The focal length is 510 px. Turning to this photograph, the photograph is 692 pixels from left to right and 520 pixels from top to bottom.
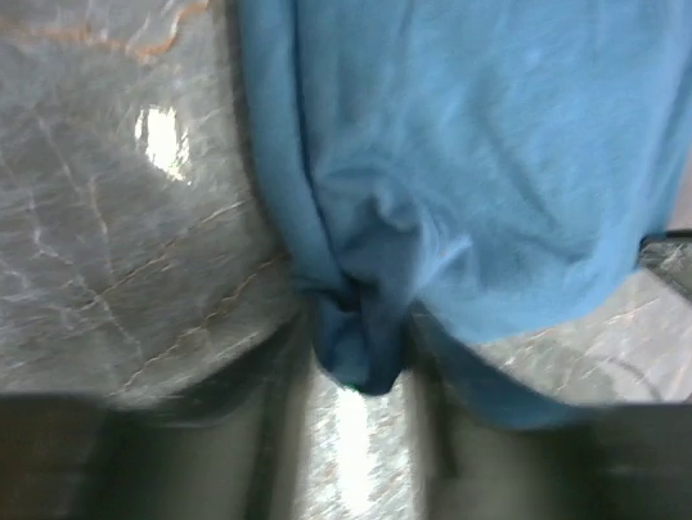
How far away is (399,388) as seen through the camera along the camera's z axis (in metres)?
0.19

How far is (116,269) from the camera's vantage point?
0.12m

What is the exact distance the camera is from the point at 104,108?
105mm

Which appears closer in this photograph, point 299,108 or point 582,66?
point 299,108

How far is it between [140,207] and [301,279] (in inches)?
1.91

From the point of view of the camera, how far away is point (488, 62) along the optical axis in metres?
0.17

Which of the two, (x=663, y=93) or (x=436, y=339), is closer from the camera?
(x=436, y=339)

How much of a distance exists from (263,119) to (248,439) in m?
0.09

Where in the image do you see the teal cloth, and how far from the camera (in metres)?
[498, 129], 0.177 metres

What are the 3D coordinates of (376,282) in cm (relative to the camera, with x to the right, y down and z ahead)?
(0.9, 0.6, 14.2)

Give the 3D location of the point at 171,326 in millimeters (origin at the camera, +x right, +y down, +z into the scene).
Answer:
(-44, 17, 129)

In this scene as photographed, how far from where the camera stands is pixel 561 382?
0.27 meters

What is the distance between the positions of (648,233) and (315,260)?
0.21 meters

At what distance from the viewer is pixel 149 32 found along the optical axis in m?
0.10

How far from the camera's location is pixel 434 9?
0.480ft

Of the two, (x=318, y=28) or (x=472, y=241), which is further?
(x=472, y=241)

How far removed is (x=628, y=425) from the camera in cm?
3.2

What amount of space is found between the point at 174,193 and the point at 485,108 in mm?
109
